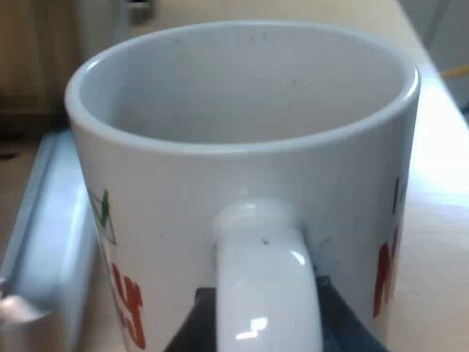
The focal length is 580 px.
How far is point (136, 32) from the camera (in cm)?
52.2
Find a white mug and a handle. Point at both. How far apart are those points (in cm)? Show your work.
White mug: pixel (243, 199), depth ≈ 12.0 cm
Handle: pixel (269, 312), depth ≈ 9.0 cm
Offset across the image ≈ 1.8 cm
Depth offset = 12.0 - 9.0 = 3.0 cm
Total distance = √(offset across the image² + depth offset²) = √(1.8² + 3.0²) = 3.5 cm
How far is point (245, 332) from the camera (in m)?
0.088
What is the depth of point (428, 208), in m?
0.379
